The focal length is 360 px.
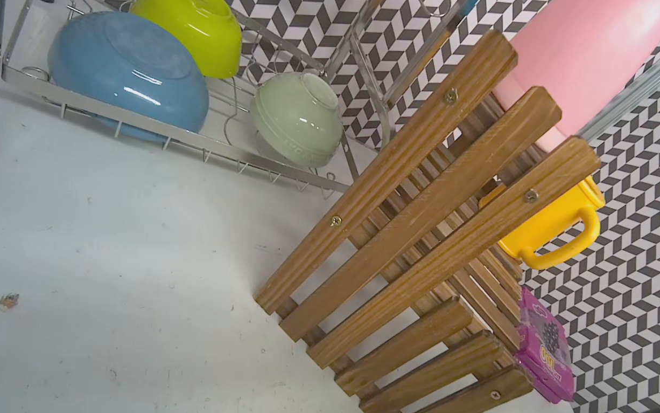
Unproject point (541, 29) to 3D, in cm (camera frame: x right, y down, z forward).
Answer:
(14.6, -11.3, 23.5)

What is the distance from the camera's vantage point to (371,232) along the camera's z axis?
28.3 centimetres

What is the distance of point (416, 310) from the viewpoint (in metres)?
0.29

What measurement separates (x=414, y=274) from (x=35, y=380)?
25.4 cm

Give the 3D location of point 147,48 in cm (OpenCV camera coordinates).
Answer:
(-15.0, -12.3, 33.5)

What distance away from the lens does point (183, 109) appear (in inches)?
13.70

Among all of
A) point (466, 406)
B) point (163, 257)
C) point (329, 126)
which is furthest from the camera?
point (329, 126)

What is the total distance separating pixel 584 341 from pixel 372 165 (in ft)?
2.42

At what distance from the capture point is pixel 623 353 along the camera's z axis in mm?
631

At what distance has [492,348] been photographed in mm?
267

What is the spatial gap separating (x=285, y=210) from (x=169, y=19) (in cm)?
22.1

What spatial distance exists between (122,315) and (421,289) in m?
0.23

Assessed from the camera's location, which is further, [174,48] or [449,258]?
[174,48]

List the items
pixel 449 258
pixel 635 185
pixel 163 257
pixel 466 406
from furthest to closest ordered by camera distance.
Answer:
pixel 635 185 > pixel 163 257 > pixel 466 406 > pixel 449 258

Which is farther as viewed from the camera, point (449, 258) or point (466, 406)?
point (466, 406)

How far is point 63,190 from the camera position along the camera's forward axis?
12.89 inches

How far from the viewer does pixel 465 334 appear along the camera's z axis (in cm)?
28.2

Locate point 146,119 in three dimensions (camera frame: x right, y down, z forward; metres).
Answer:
(-0.149, -0.066, 0.326)

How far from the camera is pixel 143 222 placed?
1.143 ft

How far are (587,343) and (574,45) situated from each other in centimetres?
71.1

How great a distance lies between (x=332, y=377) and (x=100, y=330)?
0.20 metres

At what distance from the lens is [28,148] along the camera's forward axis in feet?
1.10

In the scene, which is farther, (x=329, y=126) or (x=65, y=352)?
(x=329, y=126)
